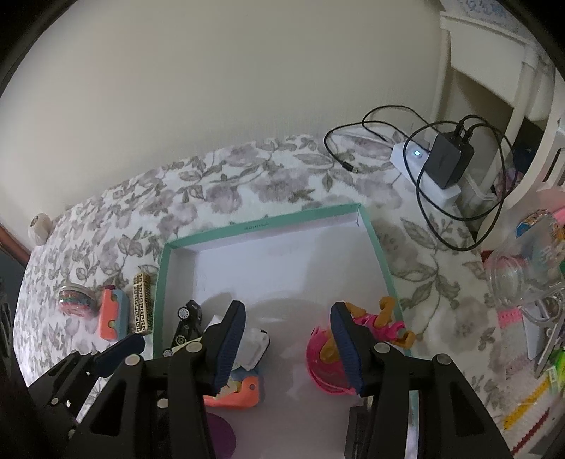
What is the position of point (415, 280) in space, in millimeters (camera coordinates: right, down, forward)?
(138, 34, 202)

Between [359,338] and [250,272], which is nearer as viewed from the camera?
[359,338]

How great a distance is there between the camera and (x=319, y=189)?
281 millimetres

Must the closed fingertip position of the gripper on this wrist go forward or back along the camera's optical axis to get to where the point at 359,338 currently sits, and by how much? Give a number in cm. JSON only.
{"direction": "back", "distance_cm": 4.8}

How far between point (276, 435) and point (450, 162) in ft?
1.123

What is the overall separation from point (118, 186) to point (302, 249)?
1.573 ft

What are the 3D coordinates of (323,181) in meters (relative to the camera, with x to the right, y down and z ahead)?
(0.052, -0.092, 0.286)

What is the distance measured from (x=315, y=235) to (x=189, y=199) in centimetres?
20.7

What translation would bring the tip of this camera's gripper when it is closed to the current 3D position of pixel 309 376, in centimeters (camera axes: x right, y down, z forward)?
(2.0, 7.9, 4.1)

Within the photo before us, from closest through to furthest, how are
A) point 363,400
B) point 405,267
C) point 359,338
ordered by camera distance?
1. point 359,338
2. point 363,400
3. point 405,267

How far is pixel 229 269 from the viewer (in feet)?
0.776

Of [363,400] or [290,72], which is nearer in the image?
[363,400]

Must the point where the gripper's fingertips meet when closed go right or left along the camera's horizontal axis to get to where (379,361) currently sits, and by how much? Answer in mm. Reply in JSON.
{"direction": "right", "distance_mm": 33}

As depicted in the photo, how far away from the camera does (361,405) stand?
0.149 m

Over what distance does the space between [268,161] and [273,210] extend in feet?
0.353

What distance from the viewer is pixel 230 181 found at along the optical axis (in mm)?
317

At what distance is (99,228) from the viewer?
0.331 meters

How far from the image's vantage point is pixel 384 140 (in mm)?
319

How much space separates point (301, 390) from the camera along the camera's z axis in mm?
165

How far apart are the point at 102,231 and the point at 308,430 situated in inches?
18.73

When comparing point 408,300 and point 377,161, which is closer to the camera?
point 408,300

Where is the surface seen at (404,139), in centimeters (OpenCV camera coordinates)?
(21.8, -20.1, 32.2)

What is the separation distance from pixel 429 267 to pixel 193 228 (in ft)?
0.991

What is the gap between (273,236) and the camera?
249 millimetres

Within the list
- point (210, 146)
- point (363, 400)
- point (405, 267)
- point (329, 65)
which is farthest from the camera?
point (210, 146)

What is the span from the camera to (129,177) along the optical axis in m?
0.417

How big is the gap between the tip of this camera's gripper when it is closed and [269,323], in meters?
0.082
